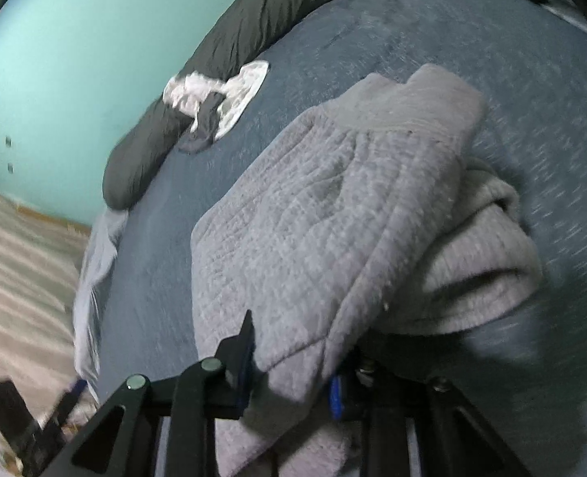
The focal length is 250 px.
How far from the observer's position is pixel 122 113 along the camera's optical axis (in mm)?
974

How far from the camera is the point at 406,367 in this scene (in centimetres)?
12.2

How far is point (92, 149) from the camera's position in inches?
42.87

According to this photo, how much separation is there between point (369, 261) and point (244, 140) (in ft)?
1.480

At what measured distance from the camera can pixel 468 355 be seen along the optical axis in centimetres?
10.5

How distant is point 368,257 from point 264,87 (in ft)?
1.932

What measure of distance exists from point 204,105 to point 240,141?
0.288 m

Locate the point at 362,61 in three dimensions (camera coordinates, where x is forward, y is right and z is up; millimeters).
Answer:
(305, 106, 273)

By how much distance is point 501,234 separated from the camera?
0.069 m

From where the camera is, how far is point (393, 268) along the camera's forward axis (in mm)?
75

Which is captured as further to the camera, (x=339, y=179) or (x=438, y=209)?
(x=339, y=179)

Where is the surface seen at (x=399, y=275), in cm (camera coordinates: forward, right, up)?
(7.6, 3.5, -1.2)

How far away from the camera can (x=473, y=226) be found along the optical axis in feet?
0.245

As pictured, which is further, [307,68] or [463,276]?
[307,68]

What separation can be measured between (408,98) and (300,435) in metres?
0.154

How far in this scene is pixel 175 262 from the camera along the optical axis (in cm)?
47.9

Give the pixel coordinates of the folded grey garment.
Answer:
(330, 218)

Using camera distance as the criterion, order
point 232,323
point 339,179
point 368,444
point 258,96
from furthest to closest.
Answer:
1. point 258,96
2. point 232,323
3. point 339,179
4. point 368,444
